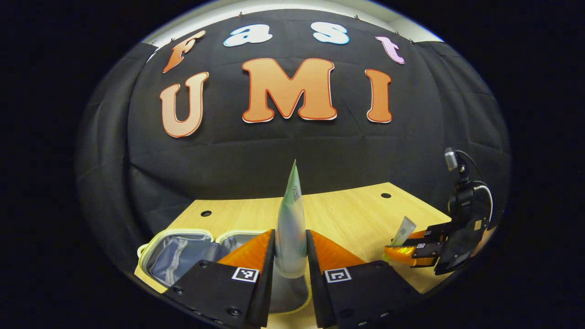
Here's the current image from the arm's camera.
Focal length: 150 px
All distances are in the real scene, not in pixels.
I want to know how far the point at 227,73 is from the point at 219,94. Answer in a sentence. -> It comes to 115 millimeters.
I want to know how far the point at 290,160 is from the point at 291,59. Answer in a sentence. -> It comes to 512 millimeters.
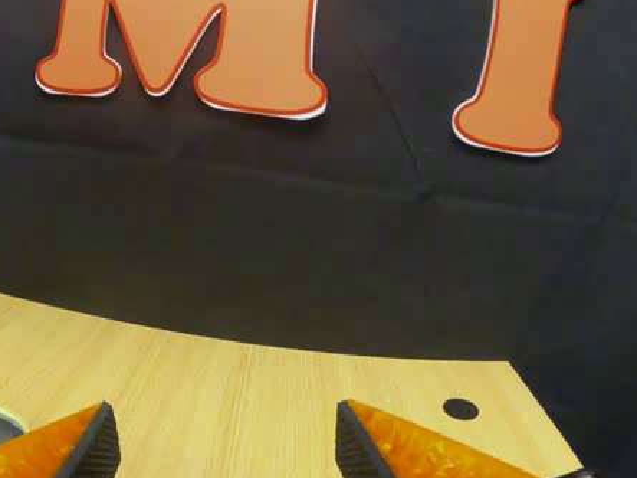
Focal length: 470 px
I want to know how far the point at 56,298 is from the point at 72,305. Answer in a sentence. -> It comes to 28 millimeters.
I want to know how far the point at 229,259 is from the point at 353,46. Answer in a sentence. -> It comes to 337 millimeters.
